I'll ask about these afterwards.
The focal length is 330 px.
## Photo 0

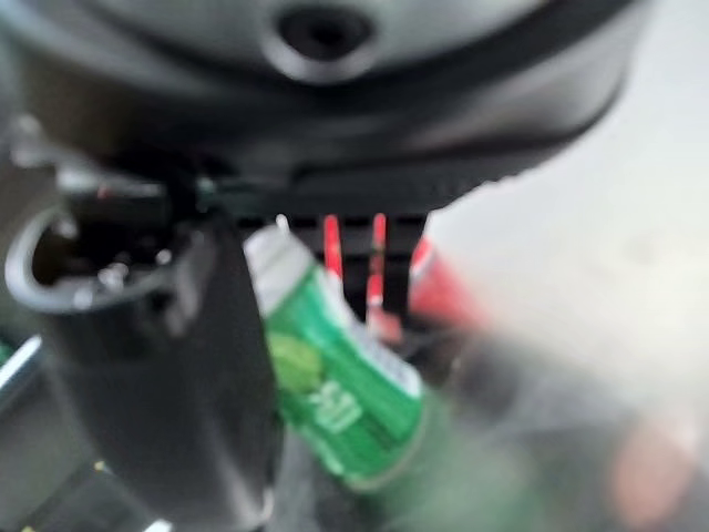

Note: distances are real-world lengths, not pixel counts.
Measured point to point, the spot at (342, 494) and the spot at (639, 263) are 12.5 cm apart.
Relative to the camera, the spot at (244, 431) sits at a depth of 6.9 cm.
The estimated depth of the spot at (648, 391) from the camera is 9.4 cm.
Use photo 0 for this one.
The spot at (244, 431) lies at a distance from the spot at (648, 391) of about 10.9 cm.
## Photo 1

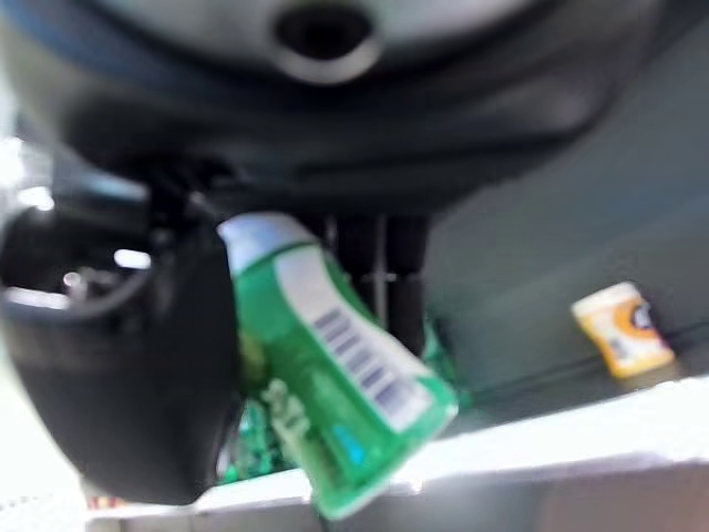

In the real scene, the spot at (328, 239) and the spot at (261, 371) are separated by 4.9 cm, point to point.
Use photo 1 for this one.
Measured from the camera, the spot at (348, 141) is 5.3 cm away.
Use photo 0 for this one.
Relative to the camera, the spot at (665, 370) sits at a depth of 9.5 cm.
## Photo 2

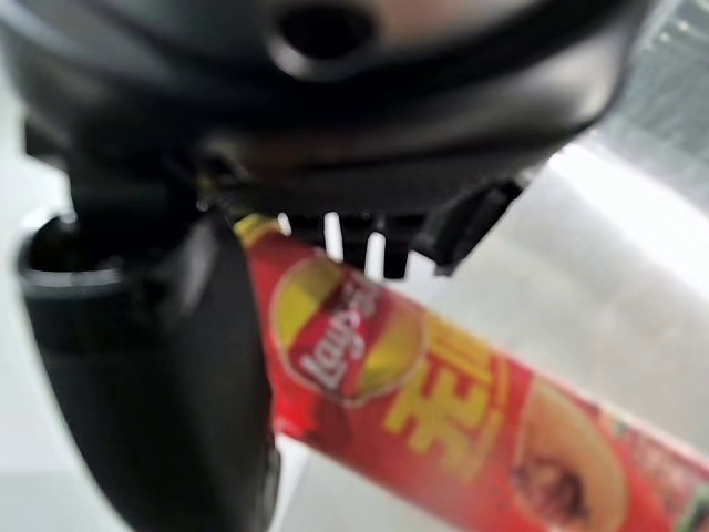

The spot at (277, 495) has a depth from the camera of 9.6 cm.
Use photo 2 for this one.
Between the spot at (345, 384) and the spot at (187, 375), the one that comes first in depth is the spot at (187, 375).
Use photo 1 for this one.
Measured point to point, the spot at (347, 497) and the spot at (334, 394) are 2.0 cm apart.
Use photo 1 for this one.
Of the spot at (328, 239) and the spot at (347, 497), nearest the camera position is the spot at (347, 497).
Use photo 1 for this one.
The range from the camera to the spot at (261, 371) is 8.2 cm.
